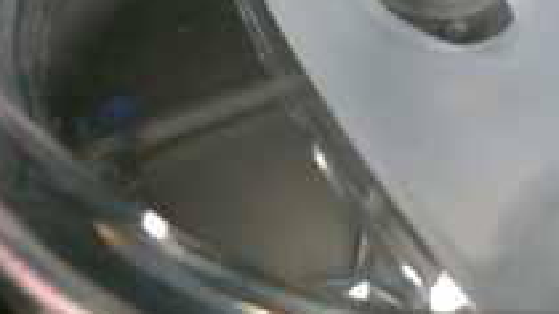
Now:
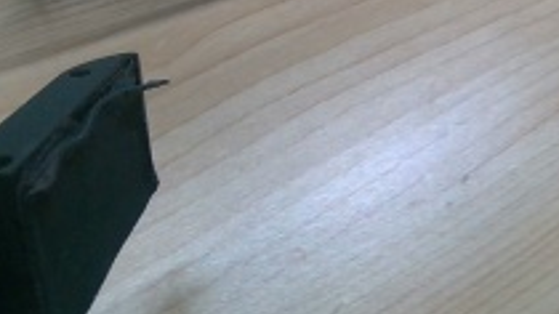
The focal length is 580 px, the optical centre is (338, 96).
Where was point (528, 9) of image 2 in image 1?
out of view
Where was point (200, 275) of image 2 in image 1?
out of view
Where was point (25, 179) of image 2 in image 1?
on the gripper
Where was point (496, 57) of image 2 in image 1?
out of view
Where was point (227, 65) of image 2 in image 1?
out of view
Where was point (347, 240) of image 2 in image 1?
out of view
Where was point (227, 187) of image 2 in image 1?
out of view
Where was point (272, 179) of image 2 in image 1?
out of view
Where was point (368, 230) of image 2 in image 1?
out of view
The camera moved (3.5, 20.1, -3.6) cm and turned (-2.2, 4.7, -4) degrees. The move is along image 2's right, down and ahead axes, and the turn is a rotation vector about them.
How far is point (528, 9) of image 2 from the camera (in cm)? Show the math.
Match in image 1: out of view, so can't triangulate
Depth by eye ~ 19.9 cm
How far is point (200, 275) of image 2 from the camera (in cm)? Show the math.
Match in image 1: out of view, so can't triangulate
Depth by eye ~ 13.1 cm
